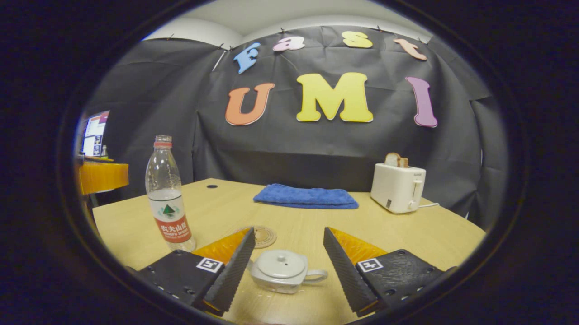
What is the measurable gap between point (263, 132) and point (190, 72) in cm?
90.4

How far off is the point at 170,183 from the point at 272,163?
542mm

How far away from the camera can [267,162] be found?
70.2 cm

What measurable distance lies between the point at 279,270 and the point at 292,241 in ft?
0.539

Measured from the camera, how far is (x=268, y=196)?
513 millimetres

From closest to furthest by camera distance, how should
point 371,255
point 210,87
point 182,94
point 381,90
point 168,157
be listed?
point 371,255 < point 168,157 < point 381,90 < point 182,94 < point 210,87

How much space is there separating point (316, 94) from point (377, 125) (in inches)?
12.97

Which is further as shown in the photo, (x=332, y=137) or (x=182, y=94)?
(x=182, y=94)

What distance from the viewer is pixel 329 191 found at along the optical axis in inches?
22.54

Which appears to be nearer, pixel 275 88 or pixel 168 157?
pixel 168 157

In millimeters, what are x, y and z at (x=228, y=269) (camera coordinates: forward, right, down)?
(65, -40, 77)

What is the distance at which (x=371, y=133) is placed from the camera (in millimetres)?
541

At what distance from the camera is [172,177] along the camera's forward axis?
166mm

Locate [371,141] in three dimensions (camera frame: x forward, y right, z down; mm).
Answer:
(543, 342, -118)

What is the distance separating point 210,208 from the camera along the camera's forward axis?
1.300ft

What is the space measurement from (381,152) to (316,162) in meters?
0.293

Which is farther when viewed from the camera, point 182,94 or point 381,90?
point 182,94

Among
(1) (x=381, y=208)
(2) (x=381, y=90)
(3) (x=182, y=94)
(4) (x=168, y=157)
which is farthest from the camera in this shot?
(3) (x=182, y=94)

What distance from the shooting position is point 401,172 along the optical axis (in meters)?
0.340

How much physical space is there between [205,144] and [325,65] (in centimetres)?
91.1

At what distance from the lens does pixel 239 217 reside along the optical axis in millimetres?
361

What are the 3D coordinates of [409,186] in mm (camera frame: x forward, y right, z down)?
(321, 349, 70)

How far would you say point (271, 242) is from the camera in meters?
0.251
